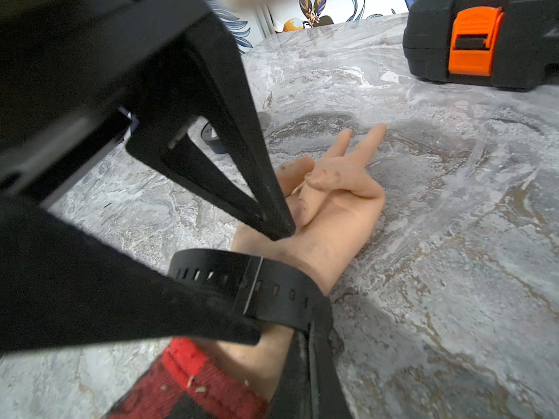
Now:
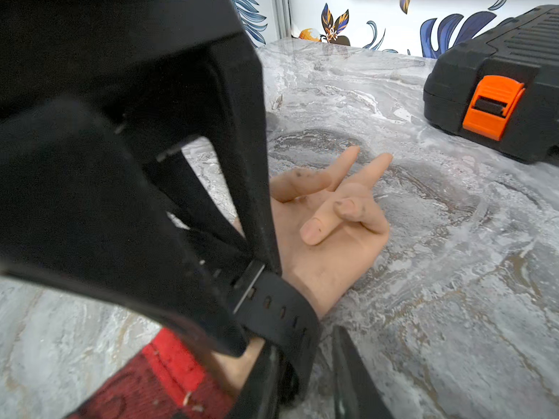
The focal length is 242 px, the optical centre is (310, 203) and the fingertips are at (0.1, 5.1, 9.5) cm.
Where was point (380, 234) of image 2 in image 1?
[374, 199]
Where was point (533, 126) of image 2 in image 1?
[522, 50]
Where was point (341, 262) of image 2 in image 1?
[334, 234]
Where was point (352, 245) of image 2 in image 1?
[343, 215]
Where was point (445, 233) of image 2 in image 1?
[440, 184]
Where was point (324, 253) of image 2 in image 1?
[315, 230]
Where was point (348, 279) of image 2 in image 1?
[345, 248]
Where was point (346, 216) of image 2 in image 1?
[320, 185]
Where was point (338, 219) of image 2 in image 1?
[321, 193]
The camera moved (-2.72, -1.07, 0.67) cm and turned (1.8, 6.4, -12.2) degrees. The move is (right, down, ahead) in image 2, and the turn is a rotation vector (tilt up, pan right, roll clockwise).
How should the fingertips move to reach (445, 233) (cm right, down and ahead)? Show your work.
Match in image 1: (440, 184)
Lens distortion: small
Corrected for the turn = (440, 184) rotated by (-1.8, -6.4, 12.2) degrees = (407, 216)
Shift in x = 407 - 445 = -38 px
Pixels from centre = 407 - 310 = 97 px
Depth = (focal length * move right - pixels from centre * move ahead) / shift = (242 * (-2.72) - 97 * 0.67) / (-38) = (-658.24 - 64.99) / (-38) = -723.23 / (-38) = 19.0 cm
Right of the camera = (x - centre x) * depth / focal length = (445 - 310) * 19.0 / 242 = 10.6 cm
Down from the camera = (y - centre y) * depth / focal length = (233 - 203) * 19.0 / 242 = 2.4 cm
Offset = (right, down, depth) - fingertips = (10.6, 2.4, 19.0) - (0.1, 5.1, 9.5) = (10.5, -2.7, 9.5) cm
If I closed now, would that point be between the fingertips? no
